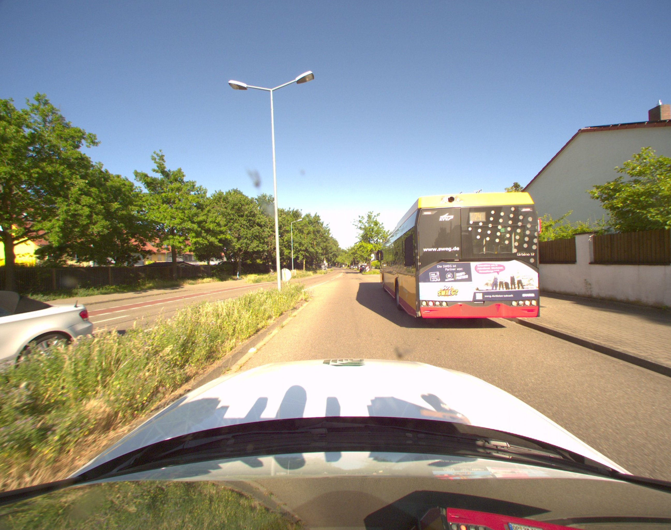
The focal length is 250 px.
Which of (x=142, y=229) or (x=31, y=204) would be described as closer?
(x=31, y=204)

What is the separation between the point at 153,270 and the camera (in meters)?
26.8

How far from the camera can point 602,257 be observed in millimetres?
7988

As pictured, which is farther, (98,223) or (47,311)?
(98,223)

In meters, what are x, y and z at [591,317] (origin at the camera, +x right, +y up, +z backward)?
(6.01, -1.28, -6.01)

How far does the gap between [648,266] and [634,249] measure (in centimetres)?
66

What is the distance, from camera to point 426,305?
5.27m

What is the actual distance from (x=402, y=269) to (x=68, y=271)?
25.1 metres

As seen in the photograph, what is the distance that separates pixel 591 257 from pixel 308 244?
35563mm

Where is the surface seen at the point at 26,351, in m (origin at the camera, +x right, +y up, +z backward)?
(-4.66, -1.28, -3.73)

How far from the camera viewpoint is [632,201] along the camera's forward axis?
670 centimetres

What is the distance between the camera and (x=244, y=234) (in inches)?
1449

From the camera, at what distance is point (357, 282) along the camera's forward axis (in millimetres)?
21858

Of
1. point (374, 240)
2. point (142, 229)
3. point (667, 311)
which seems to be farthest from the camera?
point (374, 240)

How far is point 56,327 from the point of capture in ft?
13.6

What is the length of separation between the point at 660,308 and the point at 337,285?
1578 cm

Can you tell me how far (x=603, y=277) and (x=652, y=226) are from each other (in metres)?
2.27

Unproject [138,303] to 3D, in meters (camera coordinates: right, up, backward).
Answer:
(-11.26, -2.22, -14.01)

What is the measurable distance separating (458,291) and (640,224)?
5875mm

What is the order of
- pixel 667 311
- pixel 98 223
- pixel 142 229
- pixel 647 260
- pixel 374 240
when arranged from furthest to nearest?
pixel 374 240
pixel 142 229
pixel 98 223
pixel 647 260
pixel 667 311

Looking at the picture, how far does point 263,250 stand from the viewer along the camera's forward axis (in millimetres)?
42859

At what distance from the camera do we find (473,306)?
5278 mm

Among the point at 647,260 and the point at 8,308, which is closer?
the point at 8,308
